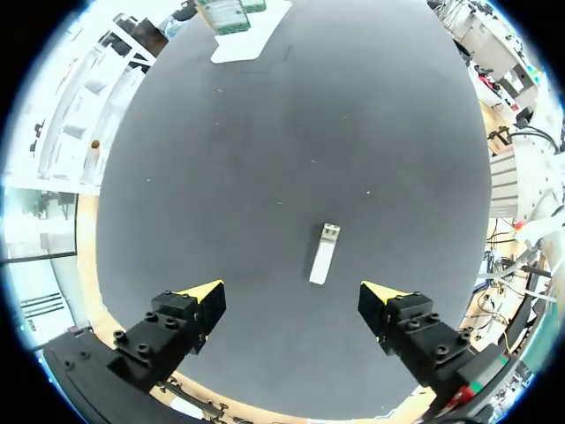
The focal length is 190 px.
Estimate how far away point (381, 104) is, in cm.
17.0
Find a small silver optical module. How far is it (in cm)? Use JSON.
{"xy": [322, 255], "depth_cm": 16.7}
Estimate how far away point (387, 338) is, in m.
0.07
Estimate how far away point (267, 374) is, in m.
0.17
